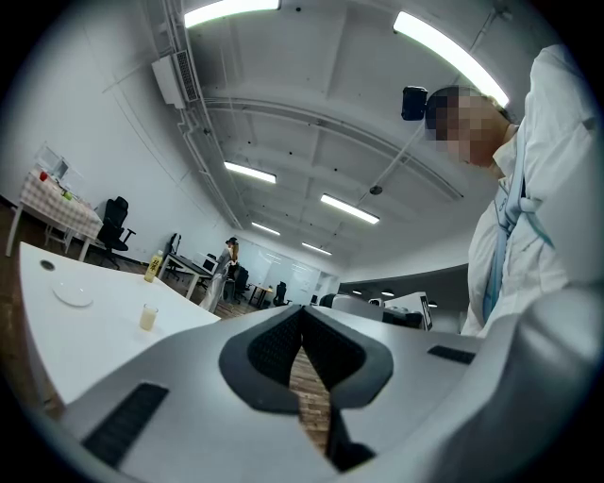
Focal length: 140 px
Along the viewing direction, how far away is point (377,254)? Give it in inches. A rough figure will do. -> Roughly 163 inches from the viewpoint.
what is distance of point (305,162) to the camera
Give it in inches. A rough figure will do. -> 115 inches from the camera.
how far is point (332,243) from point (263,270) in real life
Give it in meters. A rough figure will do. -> They're about 2.99 meters apart.
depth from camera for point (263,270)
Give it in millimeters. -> Around 5336 millimeters.
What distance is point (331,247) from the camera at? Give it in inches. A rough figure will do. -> About 230 inches from the camera.
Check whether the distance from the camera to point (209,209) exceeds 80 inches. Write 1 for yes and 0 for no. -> 1
